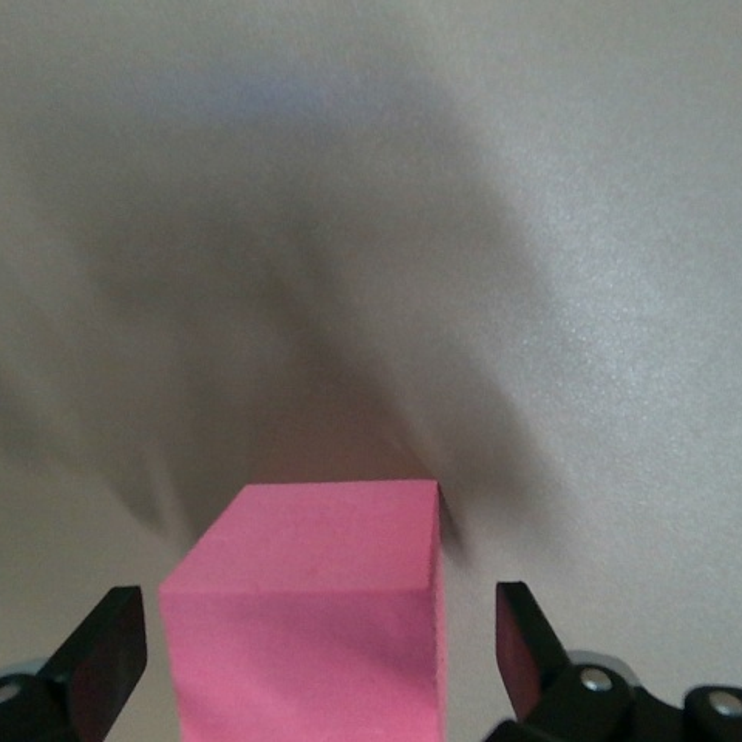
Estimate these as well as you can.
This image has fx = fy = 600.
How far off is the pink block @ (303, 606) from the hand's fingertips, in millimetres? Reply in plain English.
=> The straight-line distance between the gripper tips and the pink block @ (303, 606) is 49 millimetres.
